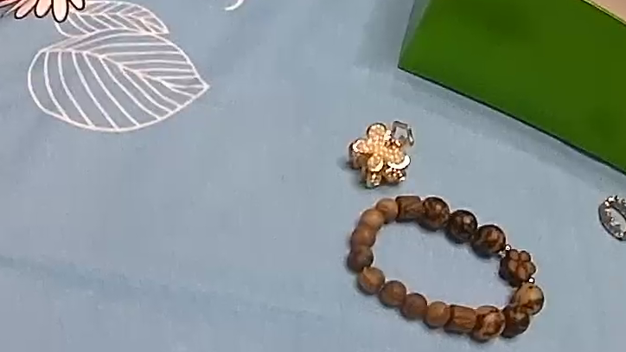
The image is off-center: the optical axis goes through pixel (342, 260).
Along the camera axes (x right, y down, z forward), how far is the pearl flower brooch from the camera in each direction? Give signed values in centimeters.

(1.4, -2.7, 19.1)

